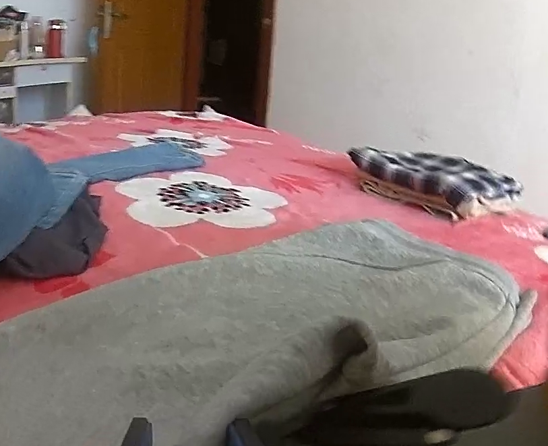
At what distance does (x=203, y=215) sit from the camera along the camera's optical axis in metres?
0.651

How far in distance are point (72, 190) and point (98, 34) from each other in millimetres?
2080

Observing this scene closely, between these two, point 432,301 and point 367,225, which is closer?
point 432,301

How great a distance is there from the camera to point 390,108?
2.028 m

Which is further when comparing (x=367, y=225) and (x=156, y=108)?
(x=156, y=108)

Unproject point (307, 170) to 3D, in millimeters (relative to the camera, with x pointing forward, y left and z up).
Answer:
(958, -65, 100)

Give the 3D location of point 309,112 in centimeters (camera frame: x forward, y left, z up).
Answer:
(233.7, -17.6, 52.0)

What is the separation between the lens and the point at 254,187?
2.635 ft

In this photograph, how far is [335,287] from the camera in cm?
38.9

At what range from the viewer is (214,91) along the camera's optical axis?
3463mm

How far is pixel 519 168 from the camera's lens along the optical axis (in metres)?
1.668

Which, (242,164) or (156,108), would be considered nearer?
(242,164)

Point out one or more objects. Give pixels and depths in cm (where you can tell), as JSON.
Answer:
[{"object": "grey garment", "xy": [183, 324], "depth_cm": 32.8}, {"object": "folded checked garment", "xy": [432, 175], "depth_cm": 80.6}, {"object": "bed", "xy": [250, 148]}]

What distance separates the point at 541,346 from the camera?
0.409 m

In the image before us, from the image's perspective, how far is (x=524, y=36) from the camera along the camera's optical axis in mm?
1567

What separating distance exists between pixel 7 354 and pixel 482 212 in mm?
761

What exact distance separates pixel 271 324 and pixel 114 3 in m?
2.435

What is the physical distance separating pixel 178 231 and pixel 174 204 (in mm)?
102
